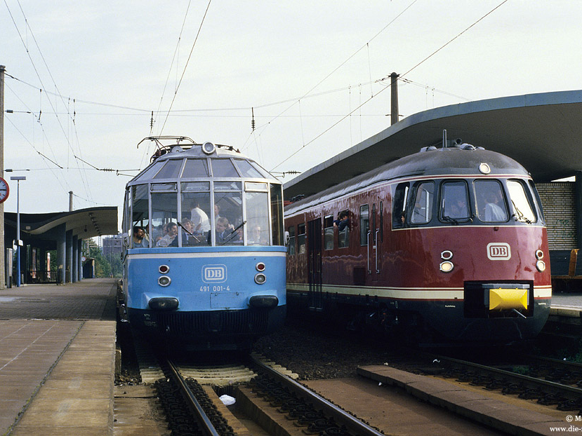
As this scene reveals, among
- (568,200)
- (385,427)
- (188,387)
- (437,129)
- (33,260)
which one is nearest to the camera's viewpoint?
(385,427)

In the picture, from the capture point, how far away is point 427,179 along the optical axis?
1110 cm

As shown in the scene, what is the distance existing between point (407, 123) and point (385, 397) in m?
14.1

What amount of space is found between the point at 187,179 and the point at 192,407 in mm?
4440

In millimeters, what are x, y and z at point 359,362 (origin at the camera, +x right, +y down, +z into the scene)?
(1088, 2293, 11612)

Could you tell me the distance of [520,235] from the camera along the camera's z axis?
1073 cm

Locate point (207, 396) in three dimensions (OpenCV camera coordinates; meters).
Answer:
(-1.00, 2.14, 8.82)

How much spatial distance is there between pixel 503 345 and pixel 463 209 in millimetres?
2451

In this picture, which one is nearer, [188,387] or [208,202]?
[188,387]

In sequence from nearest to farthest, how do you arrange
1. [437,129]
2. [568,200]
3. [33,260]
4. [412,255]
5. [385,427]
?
[385,427] < [412,255] < [437,129] < [568,200] < [33,260]

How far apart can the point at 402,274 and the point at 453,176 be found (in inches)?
66.0

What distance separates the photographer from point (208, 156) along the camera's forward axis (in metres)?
12.0

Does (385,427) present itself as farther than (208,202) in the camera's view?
No

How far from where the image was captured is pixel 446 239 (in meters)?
10.7

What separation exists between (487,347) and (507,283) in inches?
115

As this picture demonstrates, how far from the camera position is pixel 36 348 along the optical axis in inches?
388

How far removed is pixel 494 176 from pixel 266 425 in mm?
5525

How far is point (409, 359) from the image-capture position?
38.9ft

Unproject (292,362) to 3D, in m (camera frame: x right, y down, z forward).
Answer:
(0.02, 2.32, 11.83)

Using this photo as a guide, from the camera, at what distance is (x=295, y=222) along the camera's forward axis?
18.9 m

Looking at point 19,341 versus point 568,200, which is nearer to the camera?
point 19,341

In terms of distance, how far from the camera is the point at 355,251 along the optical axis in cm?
1352

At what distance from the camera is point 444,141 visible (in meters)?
12.4
